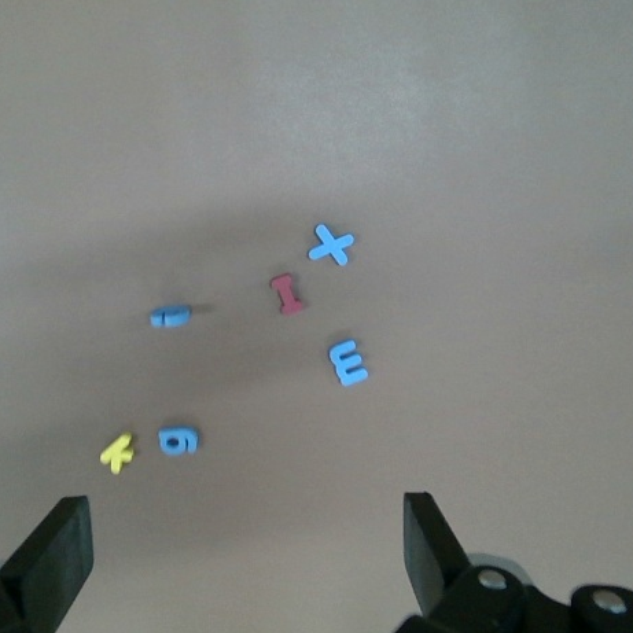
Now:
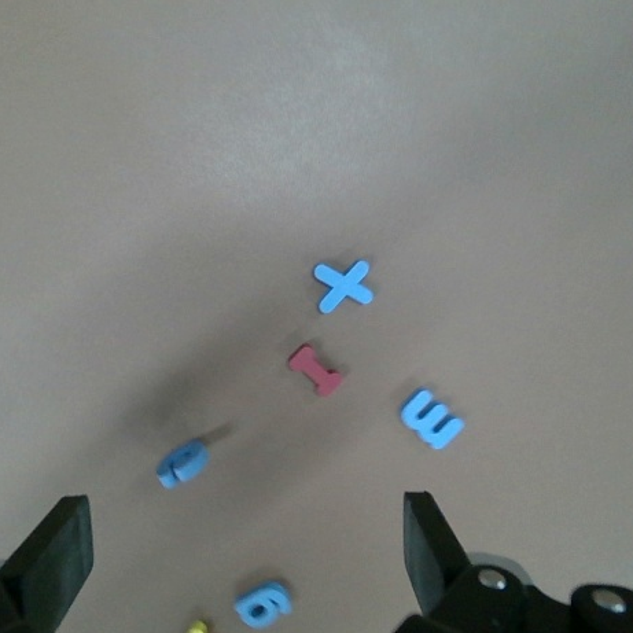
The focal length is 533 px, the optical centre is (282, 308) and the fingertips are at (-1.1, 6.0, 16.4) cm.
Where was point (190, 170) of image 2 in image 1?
[264, 121]
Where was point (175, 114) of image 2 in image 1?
[272, 78]
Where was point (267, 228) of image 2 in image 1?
[297, 184]
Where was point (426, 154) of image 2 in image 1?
[425, 184]
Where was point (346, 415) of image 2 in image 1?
[294, 335]
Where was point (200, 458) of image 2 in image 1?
[183, 317]
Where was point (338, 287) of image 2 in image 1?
[327, 245]
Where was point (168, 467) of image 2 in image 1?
[160, 313]
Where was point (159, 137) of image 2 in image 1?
[255, 89]
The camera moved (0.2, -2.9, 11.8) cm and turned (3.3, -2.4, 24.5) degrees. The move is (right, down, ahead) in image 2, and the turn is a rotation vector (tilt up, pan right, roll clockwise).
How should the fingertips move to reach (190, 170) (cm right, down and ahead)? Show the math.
In image 1: (264, 121)
Lens distortion: small
Corrected for the turn = (264, 121) rotated by (-3.3, 2.4, -24.5) degrees = (218, 174)
Shift in x = 218 - 190 = 28 px
Pixels from centre = 218 - 282 = -64 px
Depth = (focal length * move right - pixels from centre * move ahead) / shift = (533 * 0.2 - (-64) * 11.8) / 28 = (106.6 - (-755.2)) / 28 = 861.8 / 28 = 30.8 cm
Right of the camera = (x - centre x) * depth / focal length = (190 - 282) * 30.8 / 533 = -5.3 cm
Down from the camera = (y - centre y) * depth / focal length = (170 - 308) * 30.8 / 533 = -8.0 cm
From the fingertips = (right, down, depth) - fingertips = (-5.3, -8.0, 30.8) - (-1.1, 6.0, 16.4) = (-4.2, -14.0, 14.4) cm
Is that point where the fingertips would close? no
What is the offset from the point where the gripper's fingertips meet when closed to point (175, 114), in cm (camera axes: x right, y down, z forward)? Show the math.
In image 1: (272, 78)
Lens distortion: small
Corrected for the turn = (272, 78) rotated by (-3.3, 2.4, -24.5) degrees = (208, 133)
Shift in x = 208 - 175 = 33 px
Pixels from centre = 208 - 282 = -74 px
Depth = (focal length * move right - pixels from centre * move ahead) / shift = (533 * 0.2 - (-74) * 11.8) / 33 = (106.6 - (-873.2)) / 33 = 979.8 / 33 = 29.7 cm
Right of the camera = (x - centre x) * depth / focal length = (175 - 282) * 29.7 / 533 = -6.0 cm
Down from the camera = (y - centre y) * depth / focal length = (114 - 308) * 29.7 / 533 = -10.8 cm
From the fingertips = (right, down, depth) - fingertips = (-6.0, -10.8, 29.7) - (-1.1, 6.0, 16.4) = (-4.9, -16.8, 13.3) cm
Is that point where the fingertips would close? no
